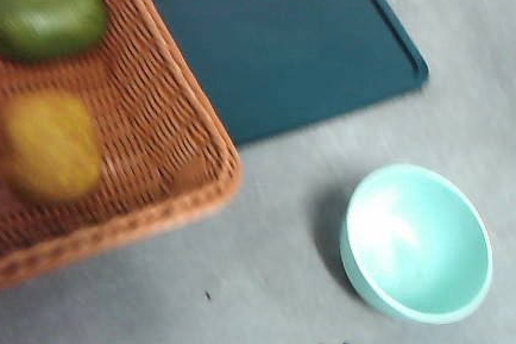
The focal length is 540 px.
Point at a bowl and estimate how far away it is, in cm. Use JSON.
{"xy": [417, 244], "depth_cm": 45.8}
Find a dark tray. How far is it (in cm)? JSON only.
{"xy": [284, 45], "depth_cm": 47.9}
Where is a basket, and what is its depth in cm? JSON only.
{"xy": [89, 173], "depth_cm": 31.6}
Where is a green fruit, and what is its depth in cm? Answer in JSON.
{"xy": [39, 16], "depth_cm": 33.6}
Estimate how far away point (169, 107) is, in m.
0.361
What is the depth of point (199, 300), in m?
0.363
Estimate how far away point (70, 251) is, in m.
0.284
